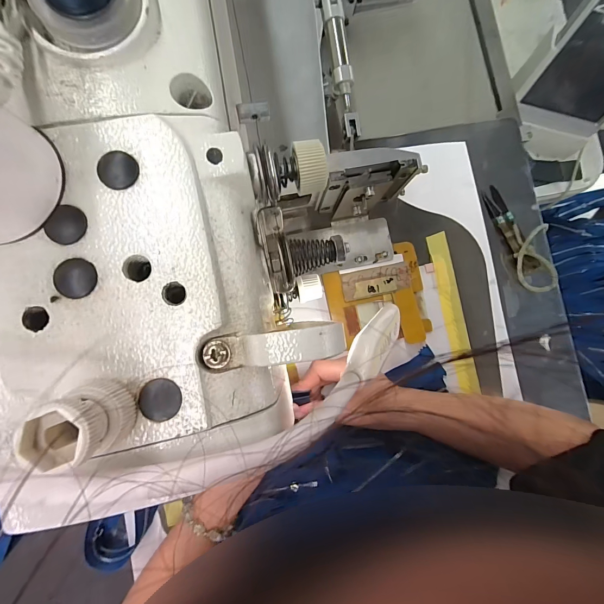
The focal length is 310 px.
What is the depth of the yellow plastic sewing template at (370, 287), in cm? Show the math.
Edges: (393, 243), (414, 344)
True span ~ 11.8 cm
Apparent span = sqrt((414 - 393)**2 + (344 - 243)**2) = 103 px
Distance = focal length * true span / apparent span = 310 * 11.8 / 103 = 35.5 cm
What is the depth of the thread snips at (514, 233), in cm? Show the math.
Edges: (489, 187), (535, 269)
True span ~ 11.5 cm
Apparent span = sqrt((535 - 489)**2 + (269 - 187)**2) = 94 px
Distance = focal length * true span / apparent span = 310 * 11.5 / 94 = 37.9 cm
